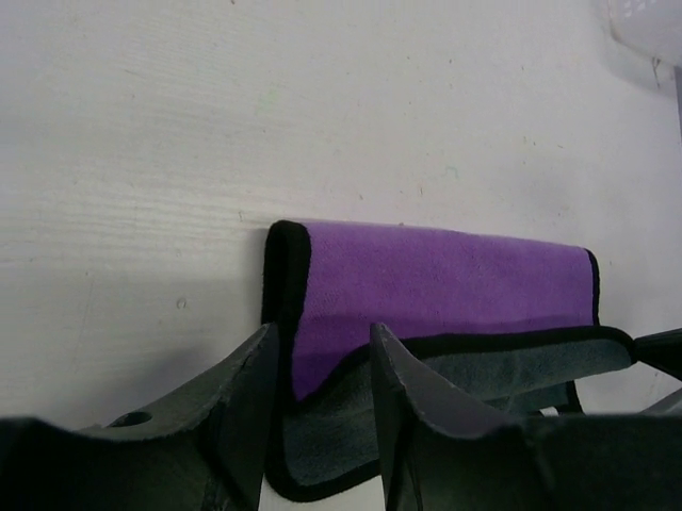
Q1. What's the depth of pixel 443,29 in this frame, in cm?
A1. ~29.1 cm

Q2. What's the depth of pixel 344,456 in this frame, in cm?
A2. ~20.2 cm

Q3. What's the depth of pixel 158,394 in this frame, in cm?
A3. ~16.1 cm

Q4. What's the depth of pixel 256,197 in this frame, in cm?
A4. ~19.3 cm

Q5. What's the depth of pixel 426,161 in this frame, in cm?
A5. ~26.8 cm

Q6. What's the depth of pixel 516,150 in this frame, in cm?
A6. ~33.7 cm

